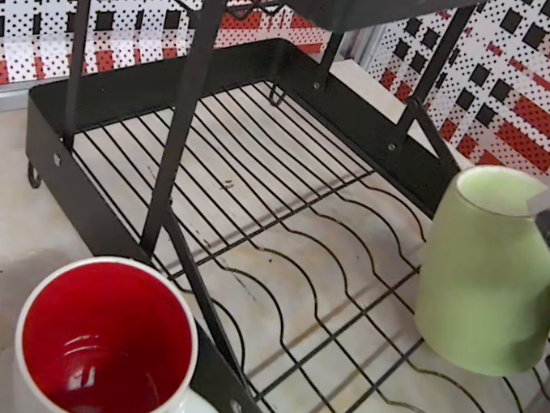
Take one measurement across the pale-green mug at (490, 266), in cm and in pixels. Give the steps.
Real size ≈ 12.1 cm
Opposite edges: (477, 371), (503, 167)
Apparent size = √((503 - 477)² + (371 - 167)²) = 206 px
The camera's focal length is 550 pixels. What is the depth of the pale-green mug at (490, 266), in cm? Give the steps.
Depth = focal length × real size / apparent size = 550 × 12.1 / 206 = 32.3 cm
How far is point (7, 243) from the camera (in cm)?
37.6
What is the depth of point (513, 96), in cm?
63.6
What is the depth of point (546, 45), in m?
0.597
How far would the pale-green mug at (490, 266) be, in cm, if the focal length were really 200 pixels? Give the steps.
Depth = focal length × real size / apparent size = 200 × 12.1 / 206 = 11.7 cm
